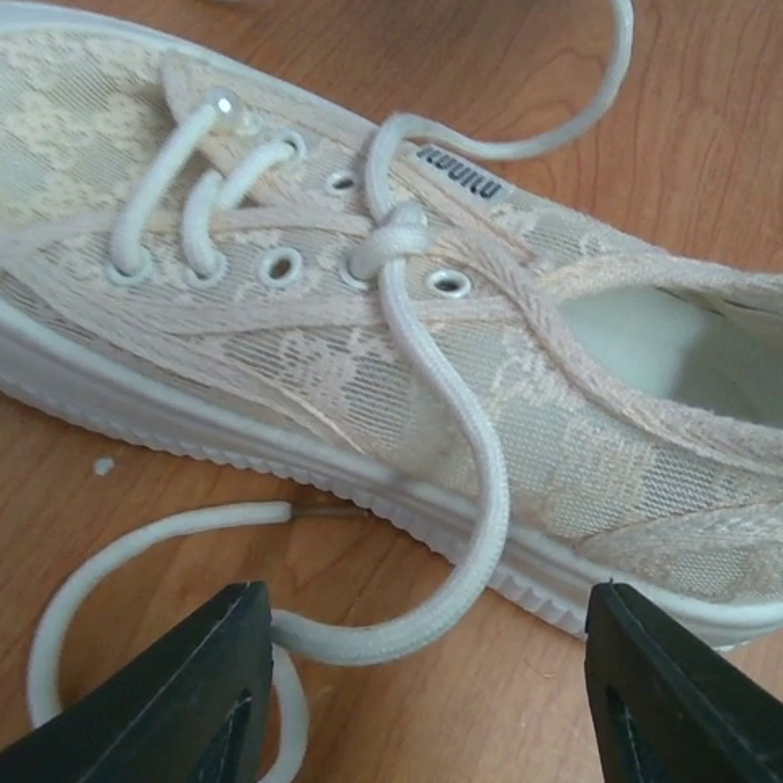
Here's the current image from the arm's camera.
Operator: Is it true or false that the knot lies on the side of the shoe opposite the left?
Robot: true
Operator: Would you need to add to the shoe's x-coordinate to reach the centre's x?
Robot: yes
